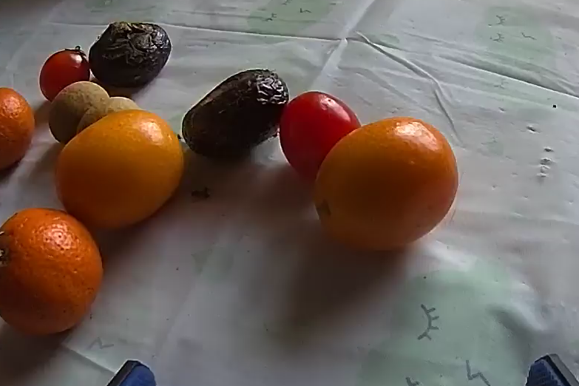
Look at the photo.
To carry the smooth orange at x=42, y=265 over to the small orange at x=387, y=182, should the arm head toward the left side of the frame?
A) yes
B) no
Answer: B
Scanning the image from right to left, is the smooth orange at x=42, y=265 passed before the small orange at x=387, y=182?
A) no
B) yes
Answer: A
